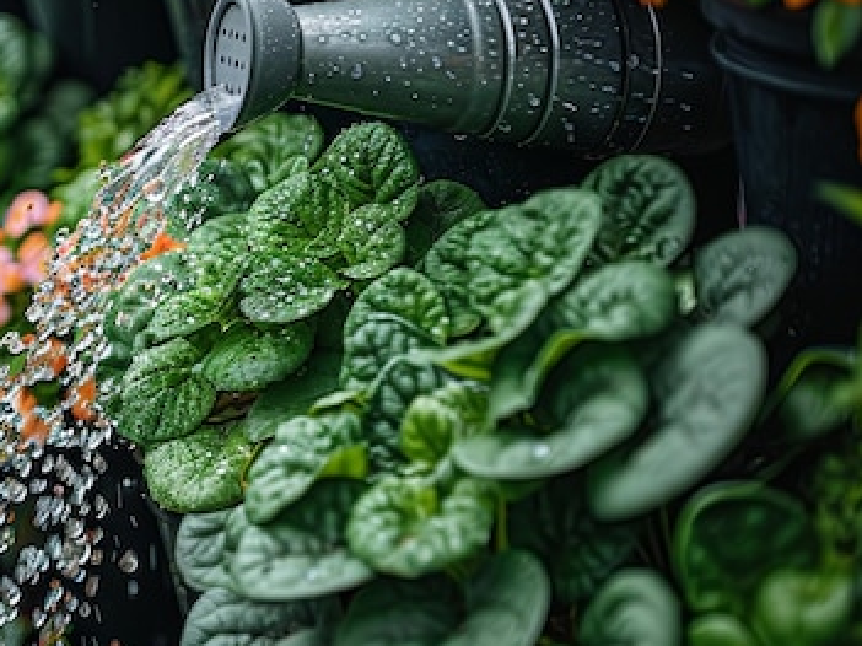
Seen from the camera, the watering can lies at a depth of 1.163 m.
The broad green leaf at (x=438, y=642) and the watering can at (x=477, y=67) are 0.274 m apart.
